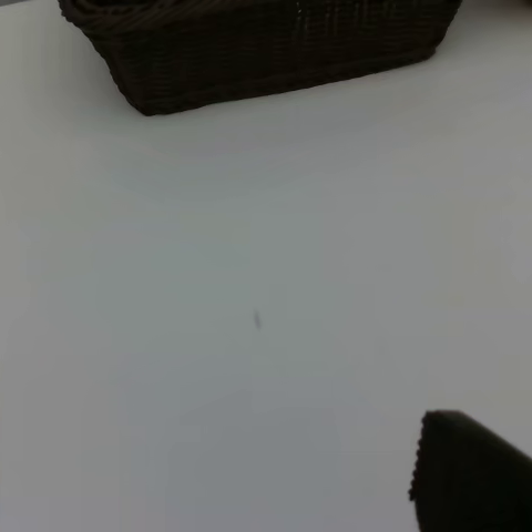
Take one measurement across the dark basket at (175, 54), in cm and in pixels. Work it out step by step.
Real size ≈ 23.7 cm
Edge pixels: (104, 57), (427, 57)
Apparent size = 427 - 104 = 323 px
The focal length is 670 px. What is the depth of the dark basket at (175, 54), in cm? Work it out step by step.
Distance = focal length × real size / apparent size = 670 × 23.7 / 323 = 49.2 cm
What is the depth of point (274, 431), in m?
0.359
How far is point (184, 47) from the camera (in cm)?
44.9
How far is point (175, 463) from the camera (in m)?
0.354
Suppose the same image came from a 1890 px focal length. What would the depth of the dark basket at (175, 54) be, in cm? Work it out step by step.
Distance = focal length × real size / apparent size = 1890 × 23.7 / 323 = 138.7 cm
